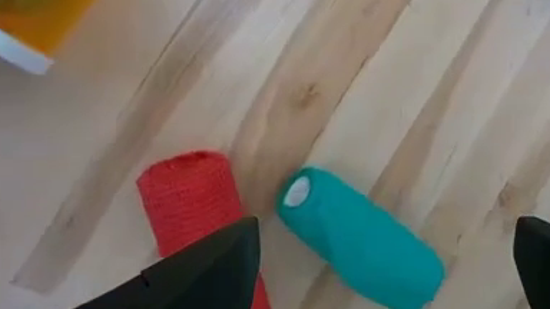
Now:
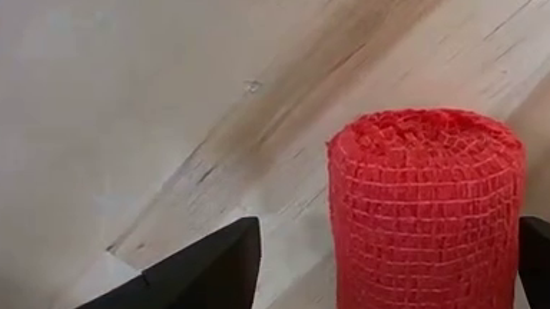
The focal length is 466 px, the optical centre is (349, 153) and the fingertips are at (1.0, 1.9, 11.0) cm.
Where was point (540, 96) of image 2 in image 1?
[242, 134]
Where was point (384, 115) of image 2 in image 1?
[162, 162]
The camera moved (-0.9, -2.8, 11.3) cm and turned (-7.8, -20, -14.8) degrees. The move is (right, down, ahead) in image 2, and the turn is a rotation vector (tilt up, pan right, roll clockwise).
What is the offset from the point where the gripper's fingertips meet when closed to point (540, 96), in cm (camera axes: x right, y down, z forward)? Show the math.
In image 1: (242, 134)
Lens distortion: small
Corrected for the turn = (242, 134) rotated by (7.8, 20, 14.8) degrees = (422, 65)
Shift in x = 422 - 540 = -118 px
Pixels from centre = 422 - 349 = 73 px
Depth = (focal length × move right - pixels from centre × move ahead) / shift = (466 × (-0.9) - 73 × 11.3) / (-118) = (-419.4 - 824.9) / (-118) = -1244.3 / (-118) = 10.5 cm
Right of the camera = (x - centre x) × depth / focal length = (540 - 349) × 10.5 / 466 = 4.3 cm
Down from the camera = (y - centre y) × depth / focal length = (96 - 153) × 10.5 / 466 = -1.3 cm
Offset = (right, down, depth) - fingertips = (4.3, -1.3, 10.5) - (1.0, 1.9, 11.0) = (3.3, -3.2, -0.5) cm
Between the fingers? no
